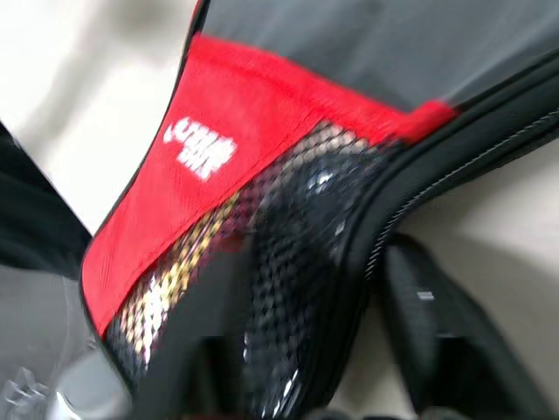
Question: Taking depth into account, what's the distance between the point at column 301, row 136 and the point at column 355, row 258? Use cm.
Answer: Taking depth into account, the point at column 301, row 136 and the point at column 355, row 258 are 3.9 centimetres apart.

Question: What is the distance between the camera and the point at column 355, row 258? Use cm.
Answer: The camera depth at the point at column 355, row 258 is 8.3 centimetres.

Question: Distance of the point at column 301, row 136 from the lens? Use cm.
Answer: The image puts the point at column 301, row 136 at a depth of 10.0 centimetres.

Question: Distance from camera: which is greater, the point at column 375, row 36 or the point at column 341, row 204?
Answer: Between the point at column 341, row 204 and the point at column 375, row 36, the one that lies farther from the camera is the point at column 375, row 36.

